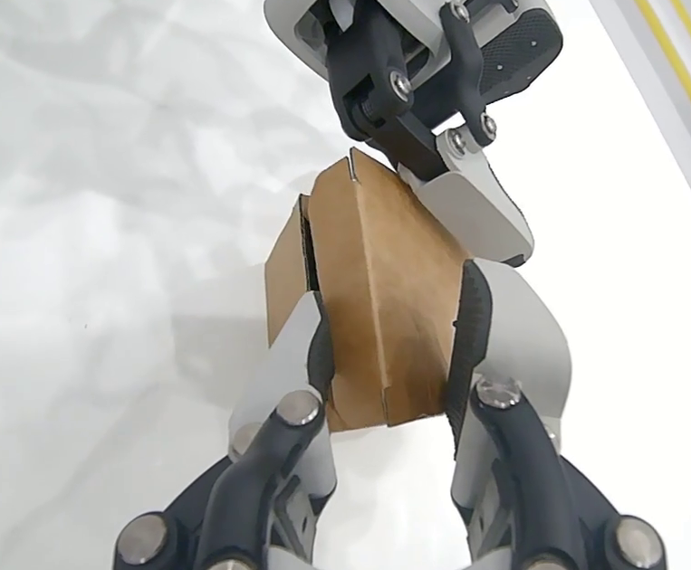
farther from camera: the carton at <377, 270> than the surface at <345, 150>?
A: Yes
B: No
B
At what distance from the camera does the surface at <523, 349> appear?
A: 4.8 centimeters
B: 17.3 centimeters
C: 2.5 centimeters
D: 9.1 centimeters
D
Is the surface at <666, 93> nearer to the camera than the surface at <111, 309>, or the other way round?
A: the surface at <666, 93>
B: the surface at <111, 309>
B
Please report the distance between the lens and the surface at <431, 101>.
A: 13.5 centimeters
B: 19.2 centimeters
A
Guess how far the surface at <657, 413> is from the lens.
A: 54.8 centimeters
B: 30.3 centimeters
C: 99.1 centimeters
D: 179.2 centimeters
B
